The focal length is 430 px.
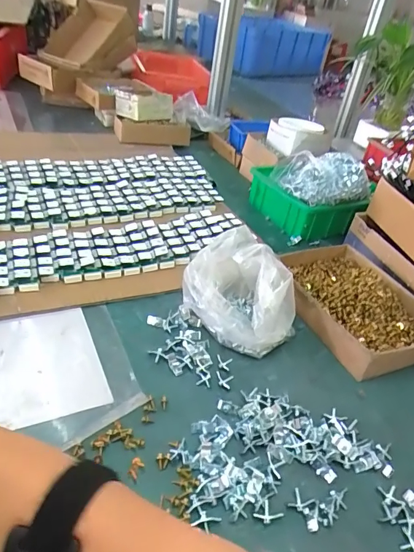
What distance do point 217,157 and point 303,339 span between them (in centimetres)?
59.6

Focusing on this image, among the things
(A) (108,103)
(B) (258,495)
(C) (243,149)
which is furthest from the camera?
(A) (108,103)

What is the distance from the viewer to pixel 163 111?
100.6 centimetres

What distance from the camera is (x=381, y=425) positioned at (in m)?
0.463

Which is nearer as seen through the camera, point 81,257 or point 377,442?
point 377,442

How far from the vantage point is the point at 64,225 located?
0.647 m

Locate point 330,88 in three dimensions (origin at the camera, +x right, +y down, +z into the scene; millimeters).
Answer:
(544, -825, 1879)

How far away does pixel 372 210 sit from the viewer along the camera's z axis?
0.709m

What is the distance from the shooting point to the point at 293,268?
0.631m

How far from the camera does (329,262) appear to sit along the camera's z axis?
0.664 m

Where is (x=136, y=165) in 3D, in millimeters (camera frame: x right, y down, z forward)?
(-141, -222, 854)

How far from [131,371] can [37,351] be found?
0.107 meters

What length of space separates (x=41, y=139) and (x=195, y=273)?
0.590m

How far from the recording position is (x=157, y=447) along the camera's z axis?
39.9 centimetres

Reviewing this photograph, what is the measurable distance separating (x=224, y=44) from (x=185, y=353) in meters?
0.811

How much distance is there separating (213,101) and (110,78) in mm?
304

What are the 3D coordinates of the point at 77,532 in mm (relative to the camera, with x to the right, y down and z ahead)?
(-59, 115, 192)

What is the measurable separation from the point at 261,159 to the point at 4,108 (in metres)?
0.639

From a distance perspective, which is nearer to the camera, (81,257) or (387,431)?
(387,431)

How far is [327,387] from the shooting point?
0.494 meters

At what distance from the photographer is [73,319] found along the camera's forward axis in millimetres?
509

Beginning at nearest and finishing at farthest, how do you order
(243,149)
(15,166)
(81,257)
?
(81,257) → (15,166) → (243,149)

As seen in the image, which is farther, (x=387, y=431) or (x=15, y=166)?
(x=15, y=166)
